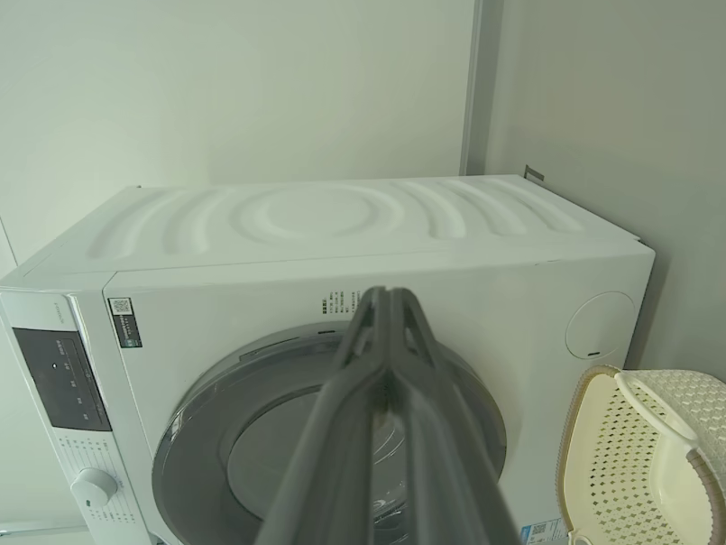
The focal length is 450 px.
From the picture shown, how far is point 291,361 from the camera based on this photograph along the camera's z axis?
52.1cm

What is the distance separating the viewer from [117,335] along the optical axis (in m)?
0.49

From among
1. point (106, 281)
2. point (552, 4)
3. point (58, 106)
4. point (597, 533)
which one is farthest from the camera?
point (58, 106)

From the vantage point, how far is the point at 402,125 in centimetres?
108.9

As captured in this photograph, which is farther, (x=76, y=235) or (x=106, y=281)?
(x=76, y=235)

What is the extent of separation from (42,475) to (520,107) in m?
1.69

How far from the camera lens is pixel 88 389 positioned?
0.52 metres

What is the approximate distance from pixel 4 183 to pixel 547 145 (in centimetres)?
115.8

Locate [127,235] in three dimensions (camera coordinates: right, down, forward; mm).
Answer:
(-328, -53, 626)

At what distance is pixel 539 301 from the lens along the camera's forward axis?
57.4cm

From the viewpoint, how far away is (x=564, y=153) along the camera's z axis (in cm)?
77.1

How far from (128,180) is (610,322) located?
1.02 m

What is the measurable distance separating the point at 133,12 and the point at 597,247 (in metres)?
0.98

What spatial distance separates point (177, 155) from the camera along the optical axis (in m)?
1.03

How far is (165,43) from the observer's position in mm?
944

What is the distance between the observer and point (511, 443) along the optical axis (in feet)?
2.12

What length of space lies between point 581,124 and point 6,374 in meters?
1.50

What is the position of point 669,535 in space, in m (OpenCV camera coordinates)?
(0.382, 0.328, 0.521)

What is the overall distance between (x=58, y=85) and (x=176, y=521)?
2.997 feet

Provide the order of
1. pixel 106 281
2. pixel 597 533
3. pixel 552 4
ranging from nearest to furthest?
pixel 106 281 → pixel 597 533 → pixel 552 4

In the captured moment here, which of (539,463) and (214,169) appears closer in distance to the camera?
(539,463)

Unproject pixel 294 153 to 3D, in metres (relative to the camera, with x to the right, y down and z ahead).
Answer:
(-0.163, -0.280, 1.065)

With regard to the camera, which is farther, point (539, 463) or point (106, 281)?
point (539, 463)
